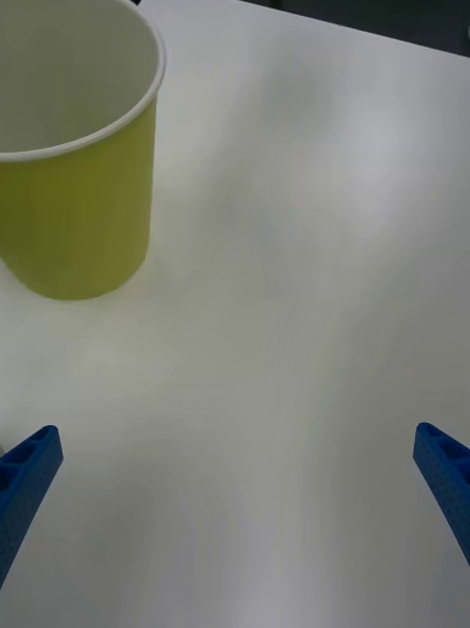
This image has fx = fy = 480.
<question>distance from camera to the point at <327, 342>?
A: 24.8 cm
B: 35.8 cm
C: 51.6 cm
D: 74.5 cm</question>
<answer>C</answer>
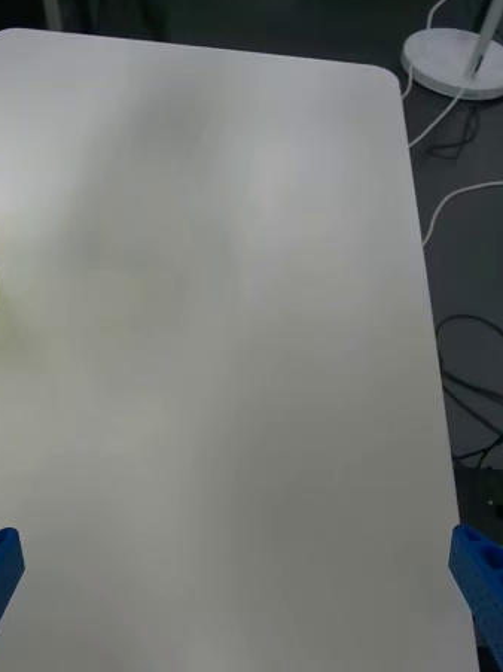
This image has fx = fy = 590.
<question>distance from camera to the point at <112, 522>?
A: 26.4 cm
B: 44.9 cm</question>
<answer>B</answer>
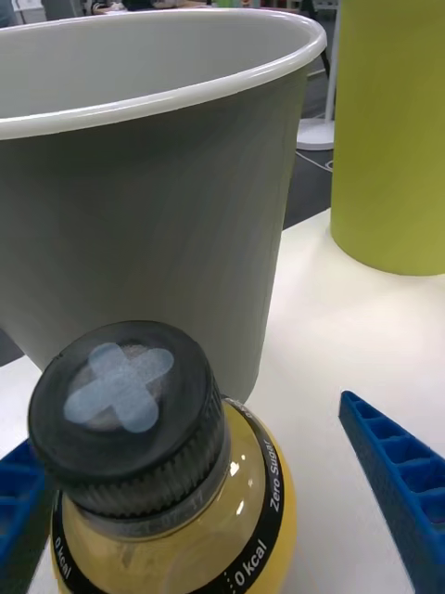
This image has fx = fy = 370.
<question>distance from camera to the point at <119, 77>?
A: 4.3 cm
B: 24.6 cm
C: 13.7 cm
D: 7.6 cm</question>
<answer>B</answer>
